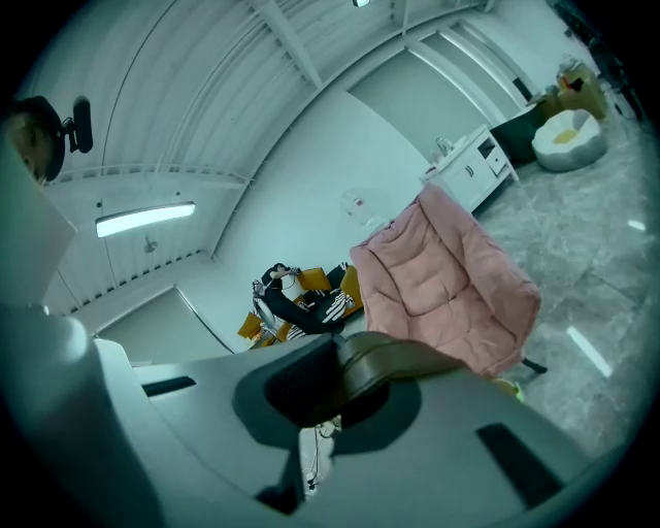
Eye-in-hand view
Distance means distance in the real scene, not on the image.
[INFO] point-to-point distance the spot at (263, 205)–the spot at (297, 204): 0.6 m
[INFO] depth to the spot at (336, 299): 2.0 m
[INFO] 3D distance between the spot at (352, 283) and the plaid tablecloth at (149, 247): Not in the image
